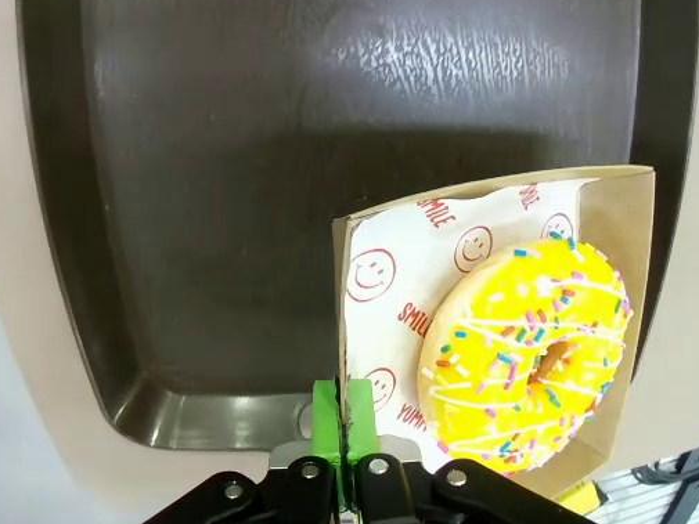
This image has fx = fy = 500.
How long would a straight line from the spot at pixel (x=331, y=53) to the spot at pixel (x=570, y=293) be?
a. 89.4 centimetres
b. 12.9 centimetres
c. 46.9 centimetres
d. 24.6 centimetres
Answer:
b
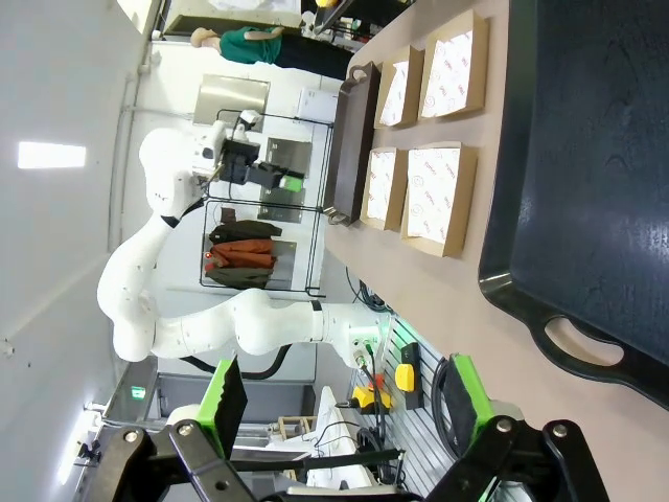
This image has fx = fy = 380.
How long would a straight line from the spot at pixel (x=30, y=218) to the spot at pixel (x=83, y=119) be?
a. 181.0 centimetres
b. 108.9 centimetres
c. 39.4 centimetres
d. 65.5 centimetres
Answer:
b
